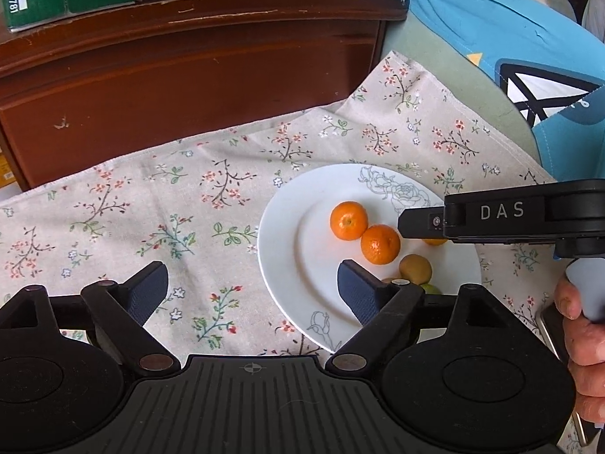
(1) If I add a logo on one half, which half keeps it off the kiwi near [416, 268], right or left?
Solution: left
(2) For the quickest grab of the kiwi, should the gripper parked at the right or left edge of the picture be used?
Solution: right
